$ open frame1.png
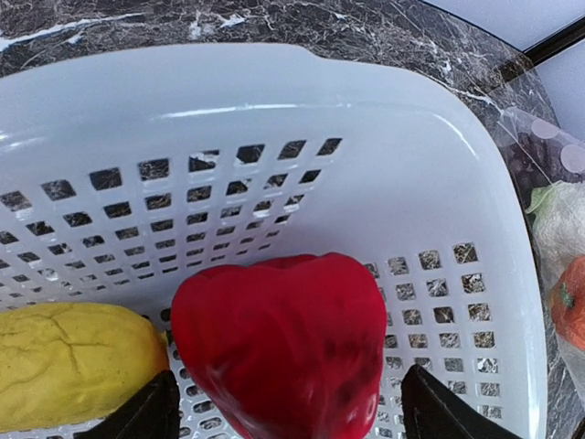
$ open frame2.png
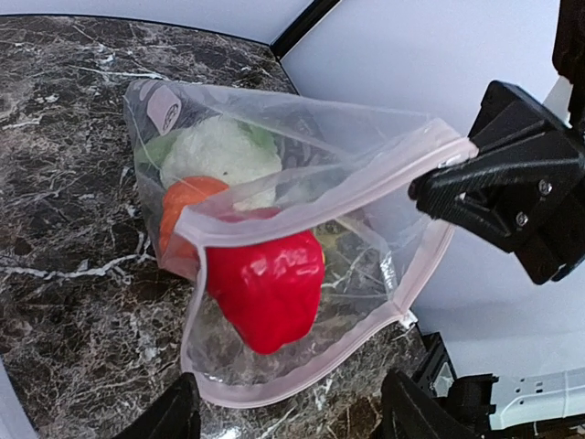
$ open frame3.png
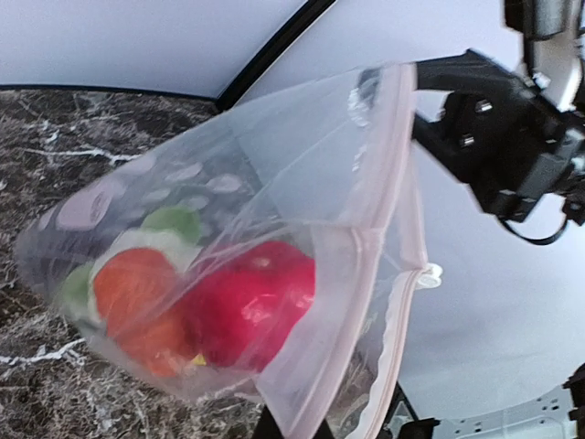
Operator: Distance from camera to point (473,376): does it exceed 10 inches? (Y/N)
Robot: Y
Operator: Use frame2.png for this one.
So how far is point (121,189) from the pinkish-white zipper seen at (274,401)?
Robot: 9.6 inches
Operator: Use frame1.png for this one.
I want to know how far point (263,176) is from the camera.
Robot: 3.1 inches
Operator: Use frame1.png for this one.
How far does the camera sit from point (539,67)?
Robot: 18.0 inches
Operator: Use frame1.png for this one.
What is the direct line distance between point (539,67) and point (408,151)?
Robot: 27.6 inches
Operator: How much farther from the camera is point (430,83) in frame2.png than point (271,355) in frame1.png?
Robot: 16.5 inches
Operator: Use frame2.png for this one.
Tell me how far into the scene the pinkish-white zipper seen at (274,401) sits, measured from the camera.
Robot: 5.9 inches
